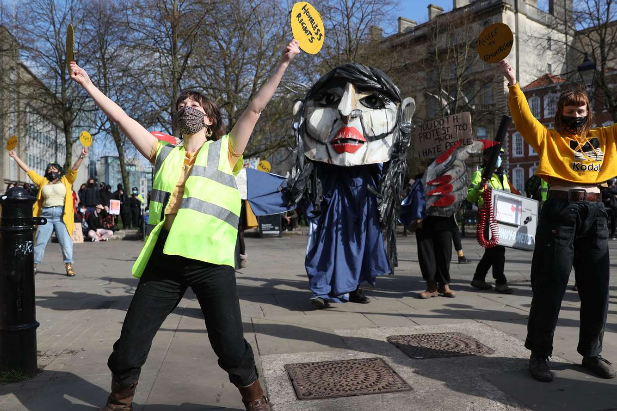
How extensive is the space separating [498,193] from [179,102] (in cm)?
385

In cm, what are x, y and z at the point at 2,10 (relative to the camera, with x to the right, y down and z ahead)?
(-1073, -683, 2054)

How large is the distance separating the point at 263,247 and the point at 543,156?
11.0 m

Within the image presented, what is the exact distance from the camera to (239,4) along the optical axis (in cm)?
2115

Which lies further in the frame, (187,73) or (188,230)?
(187,73)

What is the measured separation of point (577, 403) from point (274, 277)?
18.7 feet

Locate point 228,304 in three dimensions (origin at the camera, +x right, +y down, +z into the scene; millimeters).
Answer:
(-389, 484, 2794)

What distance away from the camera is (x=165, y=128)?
20.8 metres

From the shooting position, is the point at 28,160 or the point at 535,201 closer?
the point at 535,201

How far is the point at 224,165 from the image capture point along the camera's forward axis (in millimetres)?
2860

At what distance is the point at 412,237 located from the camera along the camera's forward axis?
1619 centimetres

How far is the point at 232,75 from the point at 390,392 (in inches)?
761

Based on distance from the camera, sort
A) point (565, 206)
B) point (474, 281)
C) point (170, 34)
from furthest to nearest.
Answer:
point (170, 34), point (474, 281), point (565, 206)

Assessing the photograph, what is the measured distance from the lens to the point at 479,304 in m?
5.86

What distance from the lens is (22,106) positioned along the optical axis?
84.7 feet

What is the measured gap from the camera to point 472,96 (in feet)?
101

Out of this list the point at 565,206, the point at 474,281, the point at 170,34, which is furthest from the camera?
the point at 170,34

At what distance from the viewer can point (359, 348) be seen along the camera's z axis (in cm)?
417

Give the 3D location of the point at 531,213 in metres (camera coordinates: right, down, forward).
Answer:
(2.43, 0.09, 6.12)

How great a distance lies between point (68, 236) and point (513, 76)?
283 inches

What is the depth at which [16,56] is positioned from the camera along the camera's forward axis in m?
22.9

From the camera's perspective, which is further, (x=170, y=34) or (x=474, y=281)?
(x=170, y=34)

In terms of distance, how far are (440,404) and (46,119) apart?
2611 cm
